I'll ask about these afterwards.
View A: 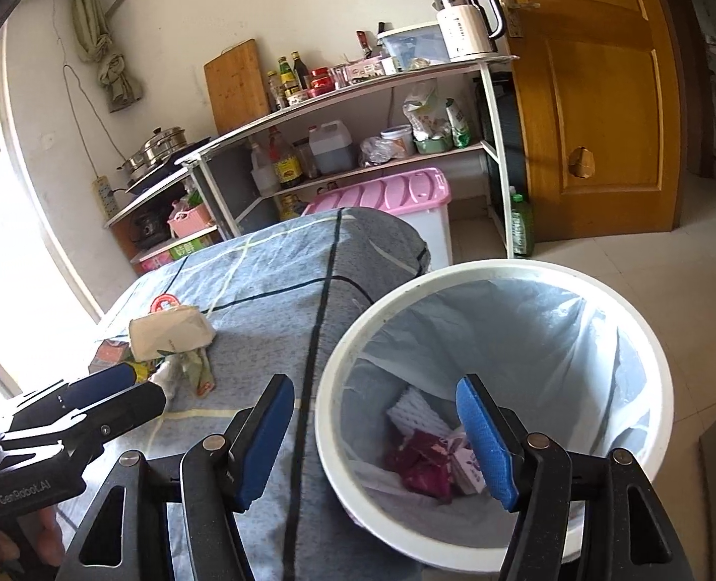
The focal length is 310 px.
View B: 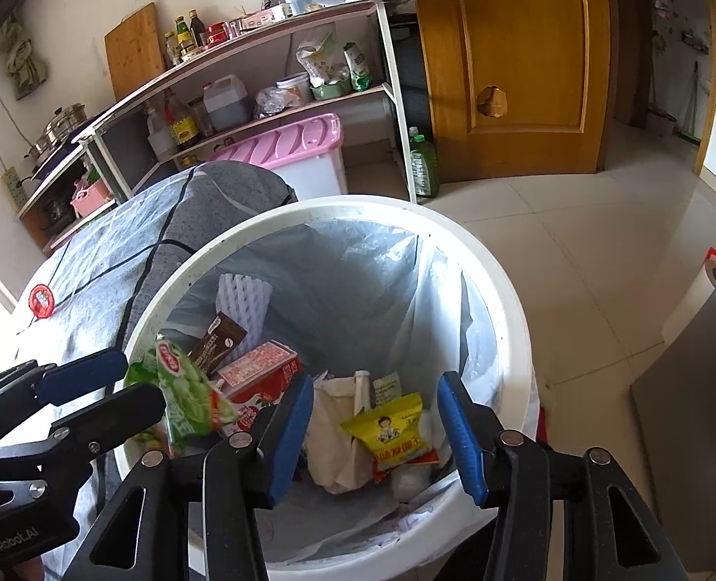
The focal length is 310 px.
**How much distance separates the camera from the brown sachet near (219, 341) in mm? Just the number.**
202

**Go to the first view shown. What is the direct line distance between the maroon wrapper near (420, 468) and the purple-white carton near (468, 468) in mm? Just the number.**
45

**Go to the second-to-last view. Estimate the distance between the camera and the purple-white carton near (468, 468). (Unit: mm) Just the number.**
218

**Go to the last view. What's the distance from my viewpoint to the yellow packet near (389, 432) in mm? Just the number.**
180

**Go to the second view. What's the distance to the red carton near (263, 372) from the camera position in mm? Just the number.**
187

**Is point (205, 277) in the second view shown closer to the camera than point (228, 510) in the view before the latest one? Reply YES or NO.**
NO

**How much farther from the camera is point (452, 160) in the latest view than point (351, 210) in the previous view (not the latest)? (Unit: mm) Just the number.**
585

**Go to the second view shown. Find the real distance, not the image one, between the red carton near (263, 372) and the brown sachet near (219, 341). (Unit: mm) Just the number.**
44

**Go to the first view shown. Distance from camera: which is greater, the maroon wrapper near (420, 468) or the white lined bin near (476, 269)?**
white lined bin

